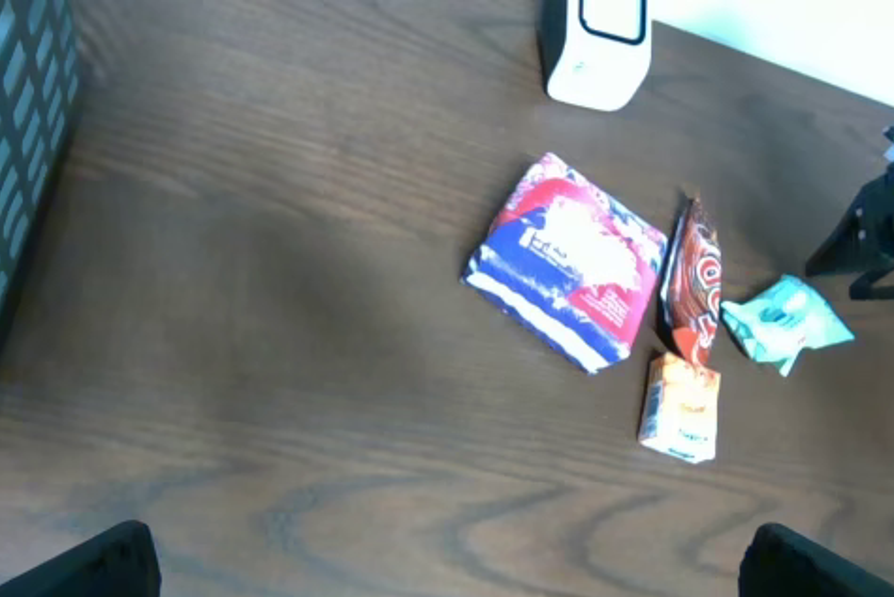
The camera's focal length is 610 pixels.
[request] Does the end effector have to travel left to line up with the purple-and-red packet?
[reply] no
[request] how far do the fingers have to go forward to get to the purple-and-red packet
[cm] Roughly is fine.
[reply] 36 centimetres
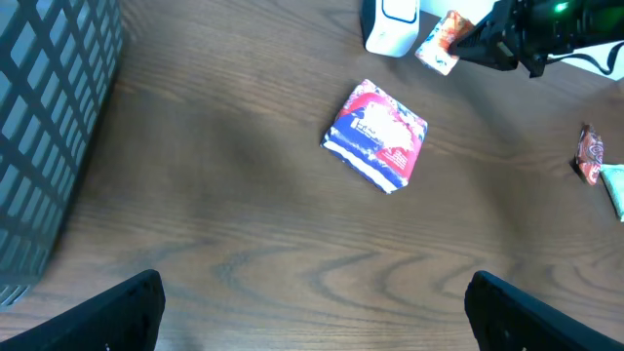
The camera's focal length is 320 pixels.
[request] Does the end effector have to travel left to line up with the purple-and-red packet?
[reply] no
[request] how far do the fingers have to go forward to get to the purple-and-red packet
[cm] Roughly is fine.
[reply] 37 centimetres
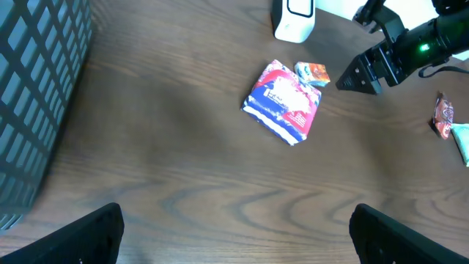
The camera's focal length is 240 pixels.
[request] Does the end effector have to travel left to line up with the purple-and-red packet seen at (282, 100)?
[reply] no
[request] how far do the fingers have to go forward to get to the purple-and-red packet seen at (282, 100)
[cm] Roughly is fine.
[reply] 36 centimetres
